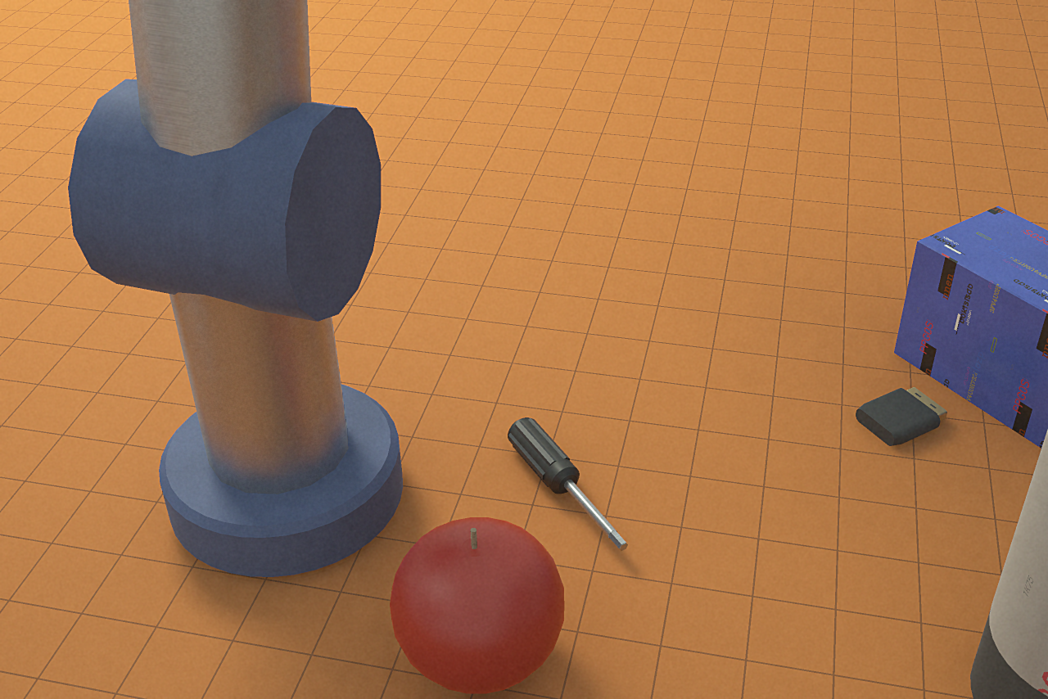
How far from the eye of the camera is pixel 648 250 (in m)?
0.82

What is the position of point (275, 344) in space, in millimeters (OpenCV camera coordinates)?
(-111, -2, 537)

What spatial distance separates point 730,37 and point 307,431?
27.72 inches

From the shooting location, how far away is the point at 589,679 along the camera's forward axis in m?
0.54

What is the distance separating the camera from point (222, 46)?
1.520 ft

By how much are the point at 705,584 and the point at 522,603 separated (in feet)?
0.40

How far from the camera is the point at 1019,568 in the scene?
472 millimetres

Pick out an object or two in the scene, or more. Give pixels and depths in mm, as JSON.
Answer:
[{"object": "plug", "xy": [901, 416], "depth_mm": 663}]

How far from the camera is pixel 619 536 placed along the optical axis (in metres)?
0.59

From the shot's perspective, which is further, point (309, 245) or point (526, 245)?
point (526, 245)

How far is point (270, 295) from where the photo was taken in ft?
1.62

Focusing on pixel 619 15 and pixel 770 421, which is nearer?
pixel 770 421

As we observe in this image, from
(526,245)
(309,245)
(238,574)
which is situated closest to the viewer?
(309,245)

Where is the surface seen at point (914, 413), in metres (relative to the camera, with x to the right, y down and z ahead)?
(0.216, 0.036, 0.665)

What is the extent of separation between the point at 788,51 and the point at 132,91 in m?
0.73

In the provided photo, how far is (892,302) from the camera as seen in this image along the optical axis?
769 mm

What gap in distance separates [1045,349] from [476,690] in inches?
13.70

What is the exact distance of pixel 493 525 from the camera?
0.52 metres
